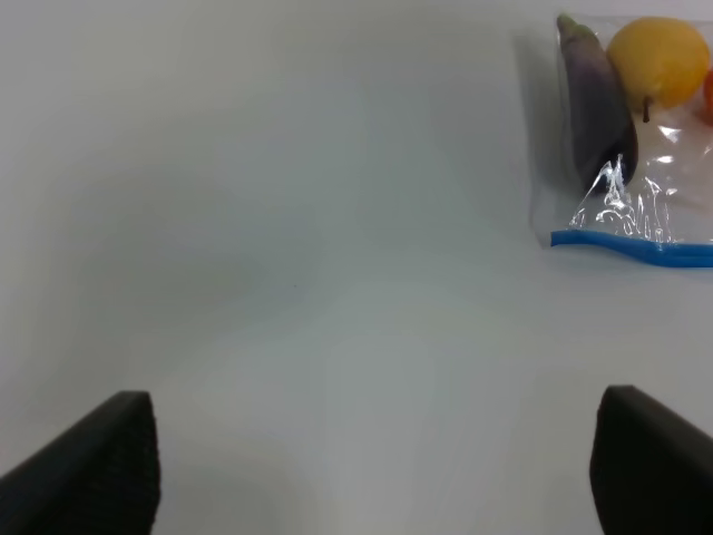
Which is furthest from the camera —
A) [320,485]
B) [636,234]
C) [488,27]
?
[488,27]

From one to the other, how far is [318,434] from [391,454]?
0.043 m

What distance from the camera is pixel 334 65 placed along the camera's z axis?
58.1cm

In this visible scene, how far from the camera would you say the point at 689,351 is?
423 mm

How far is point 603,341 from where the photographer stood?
0.425 metres

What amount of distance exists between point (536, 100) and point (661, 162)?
11.0 cm

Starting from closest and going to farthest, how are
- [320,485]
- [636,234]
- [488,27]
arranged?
1. [320,485]
2. [636,234]
3. [488,27]

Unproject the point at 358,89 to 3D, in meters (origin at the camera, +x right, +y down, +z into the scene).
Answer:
(0.002, -0.144, 0.563)

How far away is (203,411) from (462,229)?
8.47 inches

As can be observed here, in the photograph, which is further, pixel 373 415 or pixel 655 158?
pixel 655 158

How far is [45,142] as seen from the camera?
1.706ft

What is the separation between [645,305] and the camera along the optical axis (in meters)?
0.443

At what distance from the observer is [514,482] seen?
36.9cm

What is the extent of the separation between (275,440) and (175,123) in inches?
10.95

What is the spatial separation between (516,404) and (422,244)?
0.128 metres

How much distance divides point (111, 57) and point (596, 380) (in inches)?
18.22

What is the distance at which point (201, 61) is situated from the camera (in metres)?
0.581

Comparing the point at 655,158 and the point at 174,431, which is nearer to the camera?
the point at 174,431

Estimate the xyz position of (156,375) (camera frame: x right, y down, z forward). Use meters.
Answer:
(-0.117, 0.066, 0.403)

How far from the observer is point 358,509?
14.08 inches

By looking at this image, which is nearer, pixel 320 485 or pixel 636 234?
pixel 320 485

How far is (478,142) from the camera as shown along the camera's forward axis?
20.91 inches

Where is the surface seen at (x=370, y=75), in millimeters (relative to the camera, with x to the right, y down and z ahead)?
(13, -159, 574)
